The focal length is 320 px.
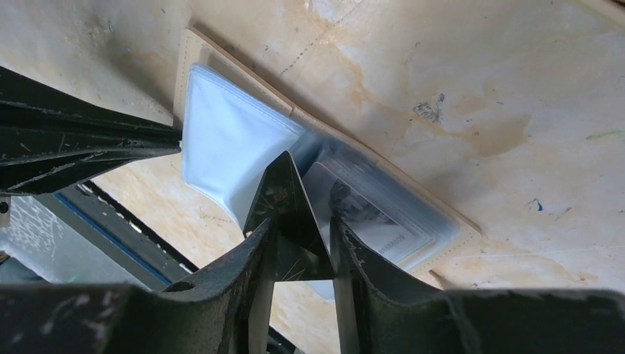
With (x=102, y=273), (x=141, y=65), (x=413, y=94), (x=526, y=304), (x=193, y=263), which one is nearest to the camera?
(x=526, y=304)

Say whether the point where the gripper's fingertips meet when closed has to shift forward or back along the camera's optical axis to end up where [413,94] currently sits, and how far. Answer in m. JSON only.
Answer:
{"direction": "back", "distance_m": 0.032}

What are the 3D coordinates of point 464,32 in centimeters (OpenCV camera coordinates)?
(4.7, -4.5, 9.8)

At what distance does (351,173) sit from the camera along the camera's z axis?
0.134 meters

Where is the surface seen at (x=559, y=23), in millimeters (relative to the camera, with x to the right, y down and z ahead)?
(68, -43, 87)

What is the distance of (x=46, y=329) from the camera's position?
30 mm

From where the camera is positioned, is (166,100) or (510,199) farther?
(166,100)

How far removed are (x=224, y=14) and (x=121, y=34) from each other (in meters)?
0.068

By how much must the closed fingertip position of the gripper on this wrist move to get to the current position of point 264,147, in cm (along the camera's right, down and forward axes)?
(-1.9, -3.6, 0.1)

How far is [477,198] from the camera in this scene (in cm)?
13.2

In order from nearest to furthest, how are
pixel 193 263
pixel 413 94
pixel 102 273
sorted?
pixel 413 94 → pixel 193 263 → pixel 102 273

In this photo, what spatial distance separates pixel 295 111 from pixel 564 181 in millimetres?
106

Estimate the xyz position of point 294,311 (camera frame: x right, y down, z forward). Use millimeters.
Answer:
(-16, 115, 277)

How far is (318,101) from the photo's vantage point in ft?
0.443

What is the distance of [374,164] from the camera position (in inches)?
5.46

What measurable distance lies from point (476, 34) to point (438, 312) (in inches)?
3.59

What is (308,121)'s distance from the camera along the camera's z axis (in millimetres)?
140

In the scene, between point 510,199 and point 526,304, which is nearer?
point 526,304

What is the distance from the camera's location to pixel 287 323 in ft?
0.985

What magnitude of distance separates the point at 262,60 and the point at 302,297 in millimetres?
187

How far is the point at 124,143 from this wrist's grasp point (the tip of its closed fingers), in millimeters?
95

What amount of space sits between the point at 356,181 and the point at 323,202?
1.9 cm

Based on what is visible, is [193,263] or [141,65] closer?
[141,65]

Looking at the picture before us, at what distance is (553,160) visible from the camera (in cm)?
11.0

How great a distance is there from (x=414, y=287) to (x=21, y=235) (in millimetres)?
664

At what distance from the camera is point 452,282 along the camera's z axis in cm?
17.0

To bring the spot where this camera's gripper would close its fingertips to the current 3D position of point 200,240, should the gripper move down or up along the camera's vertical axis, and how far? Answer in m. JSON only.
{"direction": "down", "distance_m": 0.030}
